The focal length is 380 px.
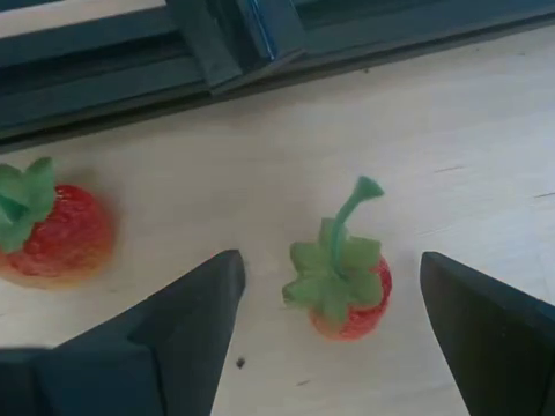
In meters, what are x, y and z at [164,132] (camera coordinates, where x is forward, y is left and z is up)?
(0.101, 0.029, 0.020)

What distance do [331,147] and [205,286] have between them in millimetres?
51

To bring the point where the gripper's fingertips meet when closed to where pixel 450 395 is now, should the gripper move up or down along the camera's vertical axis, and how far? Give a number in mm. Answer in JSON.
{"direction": "down", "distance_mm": 36}

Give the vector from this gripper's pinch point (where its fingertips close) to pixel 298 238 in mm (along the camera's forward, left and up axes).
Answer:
(-6, 12, 10)

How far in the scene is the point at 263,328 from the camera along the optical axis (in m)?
0.103

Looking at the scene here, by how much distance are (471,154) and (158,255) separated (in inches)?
3.59

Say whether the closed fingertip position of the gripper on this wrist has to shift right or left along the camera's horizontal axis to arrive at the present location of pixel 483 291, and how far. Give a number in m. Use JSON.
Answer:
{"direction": "right", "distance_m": 0.023}

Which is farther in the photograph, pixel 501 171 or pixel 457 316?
pixel 501 171

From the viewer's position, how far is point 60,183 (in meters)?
0.100

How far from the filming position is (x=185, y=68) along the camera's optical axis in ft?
0.281

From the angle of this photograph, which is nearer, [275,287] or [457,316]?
[457,316]

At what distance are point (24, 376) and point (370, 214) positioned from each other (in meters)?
0.084

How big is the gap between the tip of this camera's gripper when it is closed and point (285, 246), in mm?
19

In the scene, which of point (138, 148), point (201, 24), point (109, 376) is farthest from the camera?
point (138, 148)

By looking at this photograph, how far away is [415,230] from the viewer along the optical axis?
10.3cm

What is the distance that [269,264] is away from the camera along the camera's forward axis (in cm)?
10.2

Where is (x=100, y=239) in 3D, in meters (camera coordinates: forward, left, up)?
(0.098, 0.045, -0.008)

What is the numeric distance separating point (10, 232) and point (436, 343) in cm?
11.2

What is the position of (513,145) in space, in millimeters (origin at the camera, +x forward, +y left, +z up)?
(103, -69, 18)

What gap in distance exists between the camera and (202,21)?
0.078 metres

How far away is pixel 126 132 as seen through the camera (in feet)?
0.330

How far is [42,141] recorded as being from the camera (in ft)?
0.322

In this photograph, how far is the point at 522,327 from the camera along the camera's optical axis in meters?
0.060

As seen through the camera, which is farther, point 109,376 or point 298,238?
point 298,238

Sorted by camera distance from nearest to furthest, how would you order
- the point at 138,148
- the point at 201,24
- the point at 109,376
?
1. the point at 109,376
2. the point at 201,24
3. the point at 138,148

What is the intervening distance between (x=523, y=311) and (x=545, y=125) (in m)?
0.068

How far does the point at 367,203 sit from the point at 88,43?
0.253ft
